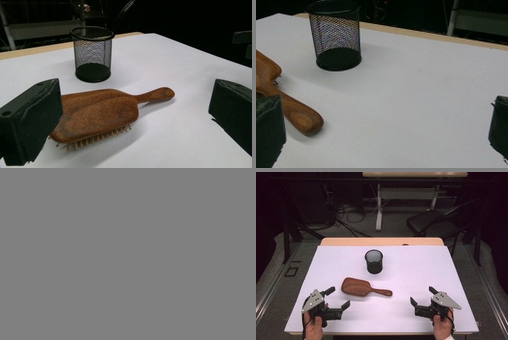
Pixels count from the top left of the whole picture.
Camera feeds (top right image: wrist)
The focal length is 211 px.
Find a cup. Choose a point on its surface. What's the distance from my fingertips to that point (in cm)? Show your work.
Where the fingertips would meet: at (384, 100), depth ~ 11.2 cm
Cup: at (335, 33), depth ~ 31.9 cm
Ahead = object depth - fingertip depth = 31.9 - 11.2 = 20.7 cm
Right of the fingertips ~ -5.7 cm
Down from the fingertips ~ -9.0 cm
Total distance = sqrt(ahead**2 + right**2 + down**2) = sqrt(20.7**2 + (-5.7)**2 + (-9.0)**2) = 23.3 cm
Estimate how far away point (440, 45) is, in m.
0.429
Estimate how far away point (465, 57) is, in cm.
38.3
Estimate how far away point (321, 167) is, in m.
0.205
